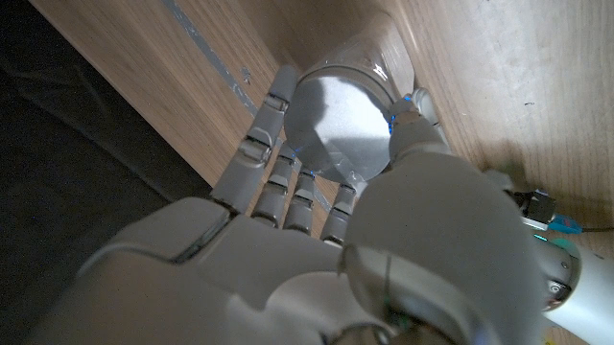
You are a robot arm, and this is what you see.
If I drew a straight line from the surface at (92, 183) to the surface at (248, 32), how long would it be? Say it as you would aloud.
three hundred eighty millimetres

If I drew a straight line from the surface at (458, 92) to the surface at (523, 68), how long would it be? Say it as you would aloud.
forty-two millimetres

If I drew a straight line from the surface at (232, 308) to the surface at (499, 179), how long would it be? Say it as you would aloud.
two hundred seventy millimetres

